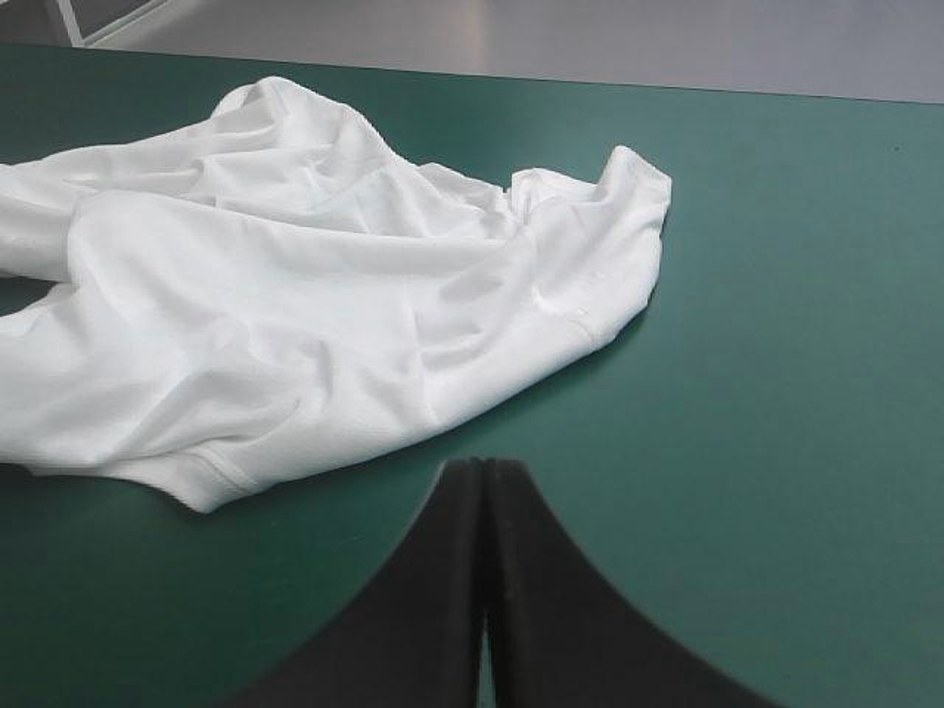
> Test item: indicate whether the T-shirt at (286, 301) is located left or right of the gripper.
left
> How far ahead of your fingertips is the T-shirt, counting only the way the gripper faces in inches? A rough figure will do.
12
